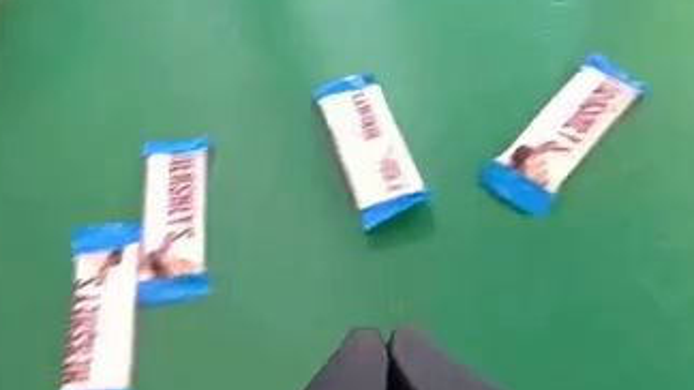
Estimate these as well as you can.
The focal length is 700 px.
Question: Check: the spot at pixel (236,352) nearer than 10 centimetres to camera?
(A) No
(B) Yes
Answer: (A) No

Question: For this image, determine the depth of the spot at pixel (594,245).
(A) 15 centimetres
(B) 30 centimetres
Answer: (B) 30 centimetres

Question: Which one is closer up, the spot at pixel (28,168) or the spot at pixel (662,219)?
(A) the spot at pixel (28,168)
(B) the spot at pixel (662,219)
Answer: (B) the spot at pixel (662,219)

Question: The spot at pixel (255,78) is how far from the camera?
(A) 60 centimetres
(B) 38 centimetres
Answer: (B) 38 centimetres

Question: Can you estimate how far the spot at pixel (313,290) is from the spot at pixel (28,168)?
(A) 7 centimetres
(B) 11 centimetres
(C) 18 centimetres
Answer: (C) 18 centimetres

